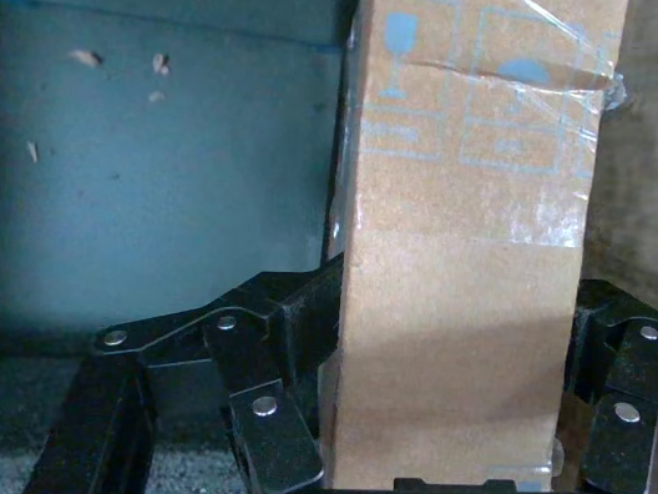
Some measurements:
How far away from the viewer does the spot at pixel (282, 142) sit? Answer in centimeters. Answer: The depth is 29.4 centimetres.
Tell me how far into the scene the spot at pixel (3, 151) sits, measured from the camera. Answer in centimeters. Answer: 28.4 centimetres from the camera.
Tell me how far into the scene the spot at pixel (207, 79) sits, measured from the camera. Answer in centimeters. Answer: That's 28.2 centimetres.
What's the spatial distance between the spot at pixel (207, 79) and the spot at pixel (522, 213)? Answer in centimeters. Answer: Straight line: 21.3 centimetres.
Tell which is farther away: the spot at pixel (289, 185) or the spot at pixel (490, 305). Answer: The spot at pixel (289, 185) is further away.
